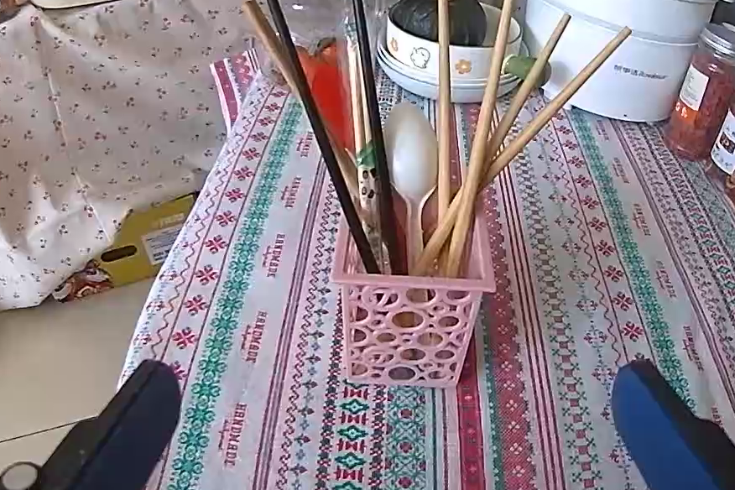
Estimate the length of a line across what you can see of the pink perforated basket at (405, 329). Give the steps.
Actual size ≈ 6.9 cm
Edge pixels: (343, 311), (481, 297)
Size in pixels = √((481 − 343)² + (311 − 297)²) = 139 px
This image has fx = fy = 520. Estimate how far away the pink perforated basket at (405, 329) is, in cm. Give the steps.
Depth = focal length × actual size / size in pixels = 520 × 6.9 / 139 = 25.8 cm
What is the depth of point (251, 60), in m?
0.642
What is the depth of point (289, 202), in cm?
41.0
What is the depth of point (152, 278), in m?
0.730
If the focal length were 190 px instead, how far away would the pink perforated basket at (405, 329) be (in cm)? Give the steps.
Depth = focal length × actual size / size in pixels = 190 × 6.9 / 139 = 9.4 cm
